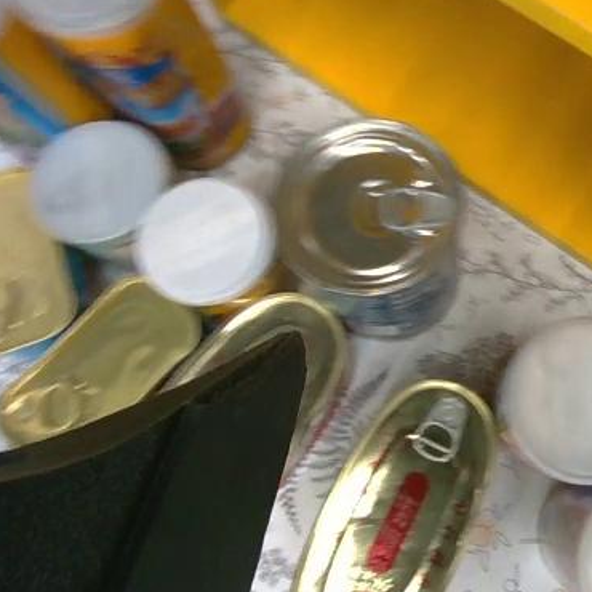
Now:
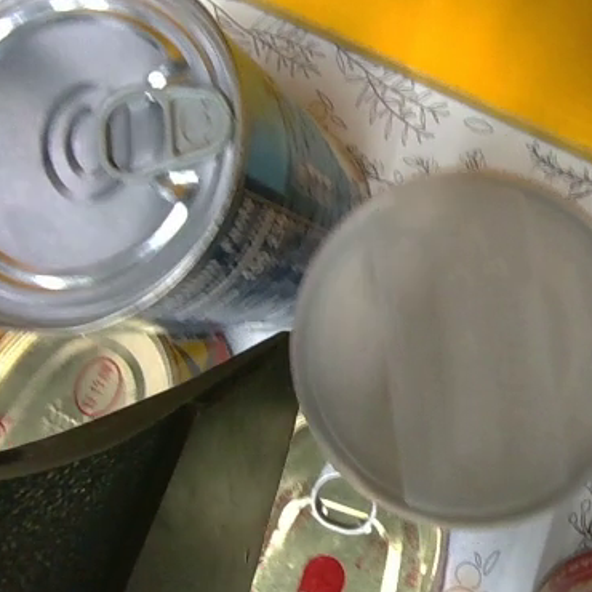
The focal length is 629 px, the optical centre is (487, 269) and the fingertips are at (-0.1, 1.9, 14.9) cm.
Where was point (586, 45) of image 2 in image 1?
out of view
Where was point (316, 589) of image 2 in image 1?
[409, 493]
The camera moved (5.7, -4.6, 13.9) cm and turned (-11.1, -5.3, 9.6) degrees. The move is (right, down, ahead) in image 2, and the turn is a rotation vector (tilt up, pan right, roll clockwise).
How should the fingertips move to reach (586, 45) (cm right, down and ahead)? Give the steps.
Same point in image 1: out of view, so can't triangulate
Estimated depth ≈ 22.9 cm
Right of the camera = (x - centre x) * depth / focal length = (586 - 487) * 22.9 / 629 = 3.6 cm
Down from the camera = (y - centre y) * depth / focal length = (45 - 269) * 22.9 / 629 = -8.2 cm
From the fingertips = (right, down, depth) - fingertips = (3.6, -8.2, 22.9) - (-0.1, 1.9, 14.9) = (3.7, -10.1, 8.0) cm
Would the fingertips close on that exact spot? no
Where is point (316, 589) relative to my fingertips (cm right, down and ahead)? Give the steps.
Same point in image 1: (409, 493)
Lens distortion: small
With the camera's turn undone = (409, 493) rotated by (11.1, 5.3, -9.6) degrees = (496, 367)
Parallax in y = 367 - 589 = -222 px
Pixels from centre = 367 - 269 = 98 px
Depth = (focal length * move down - pixels from centre * move ahead) / parallax = (629 * (-4.6) - 98 * 13.9) / (-222) = (-2893.4 - 1362.2) / (-222) = -4255.6 / (-222) = 19.2 cm
Right of the camera = (x - centre x) * depth / focal length = (316 - 487) * 19.2 / 629 = -5.2 cm
Down from the camera = (y - centre y) * depth / focal length = (589 - 269) * 19.2 / 629 = 9.8 cm
From the fingertips = (right, down, depth) - fingertips = (-5.2, 9.8, 19.2) - (-0.1, 1.9, 14.9) = (-5.1, 7.9, 4.3) cm
Would the fingertips close on that exact spot? no
